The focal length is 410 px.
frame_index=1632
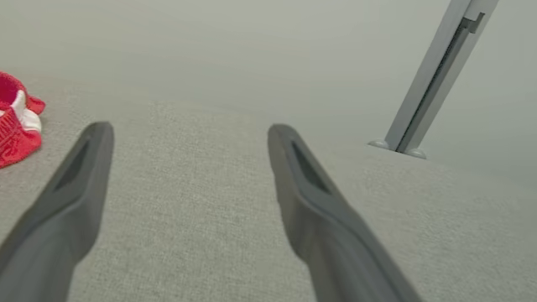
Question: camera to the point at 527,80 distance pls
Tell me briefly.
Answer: Roughly 75cm.

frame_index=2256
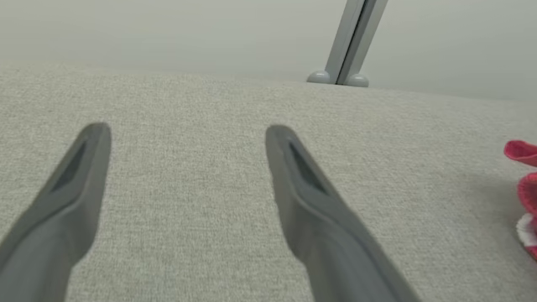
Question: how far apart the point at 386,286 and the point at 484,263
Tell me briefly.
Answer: About 22cm apart.

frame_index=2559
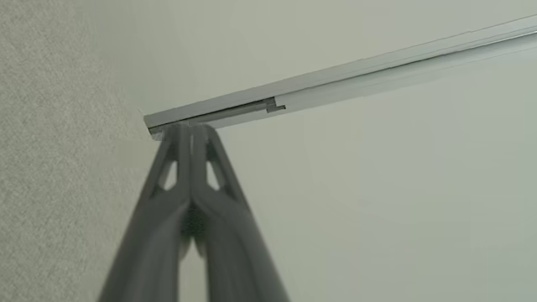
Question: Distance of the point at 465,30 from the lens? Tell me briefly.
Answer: It's roughly 68cm from the lens.

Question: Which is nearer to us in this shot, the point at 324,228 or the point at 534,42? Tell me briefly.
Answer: The point at 534,42 is closer.

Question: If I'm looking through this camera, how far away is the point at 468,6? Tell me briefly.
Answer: Close to 66cm.

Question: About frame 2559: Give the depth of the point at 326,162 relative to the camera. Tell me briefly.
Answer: 78cm, roughly.

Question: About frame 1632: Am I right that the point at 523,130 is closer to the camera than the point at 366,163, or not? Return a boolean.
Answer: false

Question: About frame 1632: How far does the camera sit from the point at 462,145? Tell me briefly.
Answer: That's 82cm.

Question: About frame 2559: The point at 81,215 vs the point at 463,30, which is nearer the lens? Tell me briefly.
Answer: The point at 81,215, I think.

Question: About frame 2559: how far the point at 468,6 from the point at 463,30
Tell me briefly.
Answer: Around 4cm, point to point.

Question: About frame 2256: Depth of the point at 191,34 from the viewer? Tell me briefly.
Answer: 65cm, roughly.

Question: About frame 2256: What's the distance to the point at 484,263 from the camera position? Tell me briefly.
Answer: Close to 26cm.

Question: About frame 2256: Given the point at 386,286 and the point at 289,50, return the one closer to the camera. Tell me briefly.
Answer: That would be the point at 386,286.

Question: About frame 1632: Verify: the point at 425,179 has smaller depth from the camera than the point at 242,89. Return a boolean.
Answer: true

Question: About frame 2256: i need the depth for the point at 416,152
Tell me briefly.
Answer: Close to 34cm.

